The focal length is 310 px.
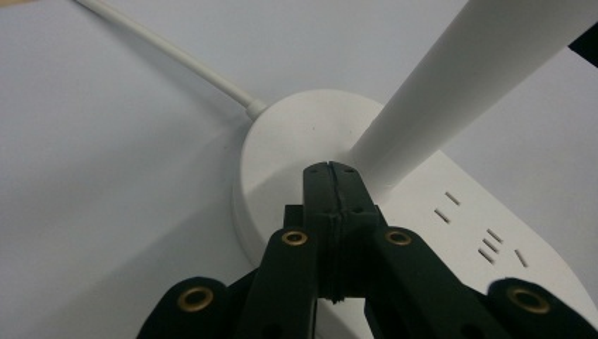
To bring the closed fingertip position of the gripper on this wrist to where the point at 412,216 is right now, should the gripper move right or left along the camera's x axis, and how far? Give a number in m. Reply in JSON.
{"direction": "right", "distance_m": 0.038}

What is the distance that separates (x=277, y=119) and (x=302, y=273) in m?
0.085

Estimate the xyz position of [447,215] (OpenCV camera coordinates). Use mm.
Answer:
(66, 20, 134)

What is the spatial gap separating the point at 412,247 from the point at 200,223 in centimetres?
9.3

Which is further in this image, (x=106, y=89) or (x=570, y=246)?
(x=570, y=246)

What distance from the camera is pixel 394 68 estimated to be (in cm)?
23.2

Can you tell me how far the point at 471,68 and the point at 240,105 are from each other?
0.407 ft

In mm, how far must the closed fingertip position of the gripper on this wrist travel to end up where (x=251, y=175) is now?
29

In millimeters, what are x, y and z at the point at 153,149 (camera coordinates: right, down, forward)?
(-68, -9, 142)

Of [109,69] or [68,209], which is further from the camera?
[109,69]

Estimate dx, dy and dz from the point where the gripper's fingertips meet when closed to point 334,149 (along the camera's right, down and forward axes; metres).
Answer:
(0.006, -0.015, 0.020)

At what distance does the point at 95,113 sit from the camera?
5.62 inches

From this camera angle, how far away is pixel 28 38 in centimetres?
15.3

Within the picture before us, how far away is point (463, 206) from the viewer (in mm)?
139

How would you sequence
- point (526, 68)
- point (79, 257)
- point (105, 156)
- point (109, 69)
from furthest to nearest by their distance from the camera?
1. point (109, 69)
2. point (105, 156)
3. point (79, 257)
4. point (526, 68)

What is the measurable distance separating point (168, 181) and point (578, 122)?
0.347 m

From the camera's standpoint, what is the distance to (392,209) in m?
0.127

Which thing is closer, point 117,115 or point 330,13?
point 117,115

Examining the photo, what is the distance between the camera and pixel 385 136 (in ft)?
0.296

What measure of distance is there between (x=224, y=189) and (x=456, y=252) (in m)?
0.104

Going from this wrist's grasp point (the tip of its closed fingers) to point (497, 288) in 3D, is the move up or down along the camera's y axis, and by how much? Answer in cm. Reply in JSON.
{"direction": "down", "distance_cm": 1.6}

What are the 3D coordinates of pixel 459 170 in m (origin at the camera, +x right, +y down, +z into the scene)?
(0.080, 0.001, 0.151)

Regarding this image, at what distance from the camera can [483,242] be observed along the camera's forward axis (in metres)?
0.132

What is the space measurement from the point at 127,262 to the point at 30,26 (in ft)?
0.451

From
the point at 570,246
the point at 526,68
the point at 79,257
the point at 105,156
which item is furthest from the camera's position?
the point at 570,246

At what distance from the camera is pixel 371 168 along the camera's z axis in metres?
0.093

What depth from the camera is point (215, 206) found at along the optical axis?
13.7 centimetres
